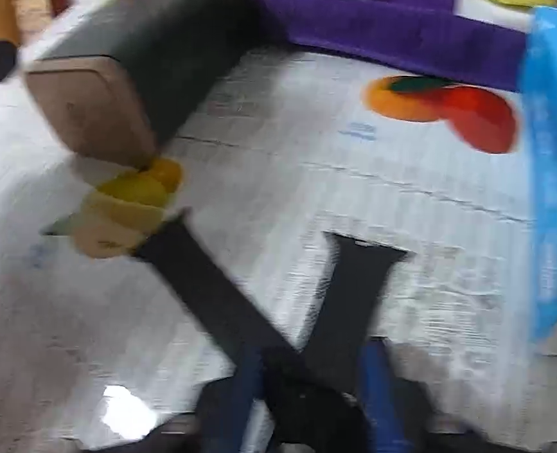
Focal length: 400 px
how far away is the black strap at pixel (345, 319) from the camera in this shot
A) 5 inches
B) 3 inches
A
From the camera's point of view, is the spot at (410, 315) or the spot at (428, 72) farther away?
A) the spot at (428, 72)
B) the spot at (410, 315)
A
distance camera the spot at (151, 360)
A) 20 inches
B) 39 inches
C) 5 inches
D) 10 inches
C
Who's closer to the camera, the spot at (495, 21) or the spot at (527, 339)?
A) the spot at (495, 21)
B) the spot at (527, 339)
B
For the log: distance between the spot at (151, 360) and the black strap at pixel (345, 319)?
A) 3 inches
B) 6 inches
A
What's the distance to the spot at (51, 186) from the camera position?
A) 8 inches
B) 15 inches
A
Measure how far the spot at (527, 339) and the spot at (495, 21) are from each other.
A) 7 inches
B) 13 inches
A
What depth does the camera see the spot at (189, 289) at?
A) 6 inches
B) 11 inches
C) 22 inches
D) 44 inches
A
